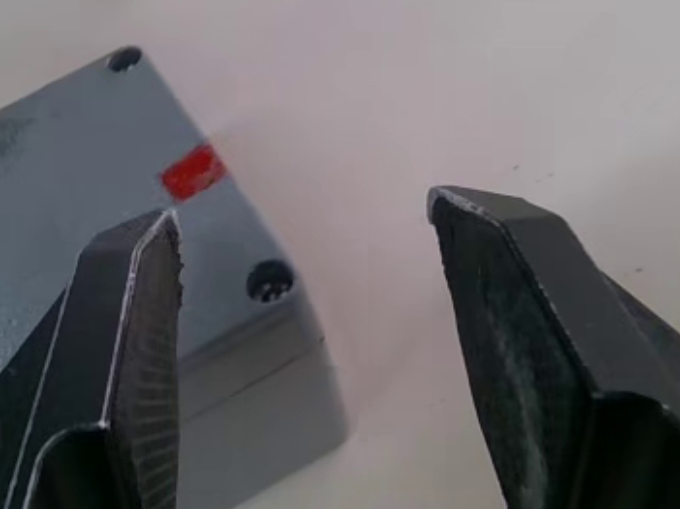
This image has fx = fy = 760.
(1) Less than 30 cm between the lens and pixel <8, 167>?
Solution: yep
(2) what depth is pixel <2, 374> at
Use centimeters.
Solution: 6.9
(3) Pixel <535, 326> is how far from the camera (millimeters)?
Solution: 73
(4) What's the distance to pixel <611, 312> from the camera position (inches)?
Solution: 2.8
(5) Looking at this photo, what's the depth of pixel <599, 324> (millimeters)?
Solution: 70
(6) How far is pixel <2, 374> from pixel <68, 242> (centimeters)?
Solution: 5.2
